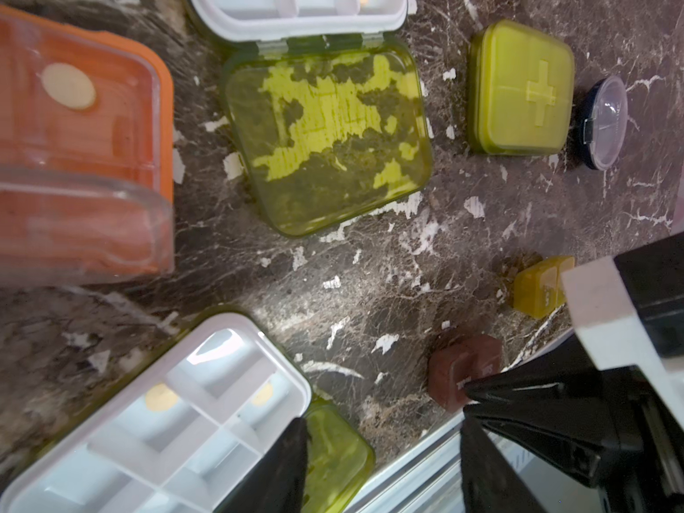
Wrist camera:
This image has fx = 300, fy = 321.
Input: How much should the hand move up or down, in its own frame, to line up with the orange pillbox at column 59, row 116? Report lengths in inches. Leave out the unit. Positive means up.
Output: 3.4
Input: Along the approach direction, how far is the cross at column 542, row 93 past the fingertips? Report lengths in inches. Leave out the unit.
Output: 6.5
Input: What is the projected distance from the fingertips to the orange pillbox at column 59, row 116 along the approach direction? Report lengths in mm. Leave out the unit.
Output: 34
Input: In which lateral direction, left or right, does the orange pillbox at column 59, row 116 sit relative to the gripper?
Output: left
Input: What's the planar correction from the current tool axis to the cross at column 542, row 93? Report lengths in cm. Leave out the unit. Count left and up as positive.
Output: -10.8, 9.4
